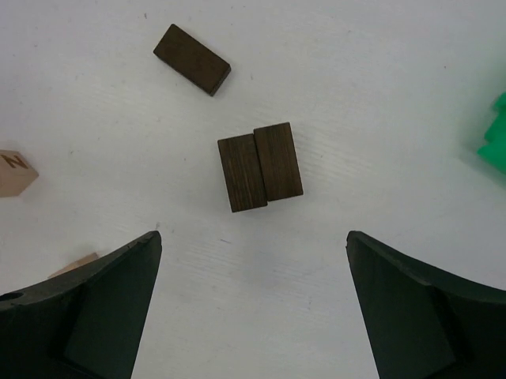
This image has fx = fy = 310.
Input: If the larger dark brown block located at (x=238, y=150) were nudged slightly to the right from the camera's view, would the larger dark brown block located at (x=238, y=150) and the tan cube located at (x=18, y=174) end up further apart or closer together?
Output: further apart
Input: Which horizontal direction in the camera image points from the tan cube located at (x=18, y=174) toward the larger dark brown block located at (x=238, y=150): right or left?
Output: right
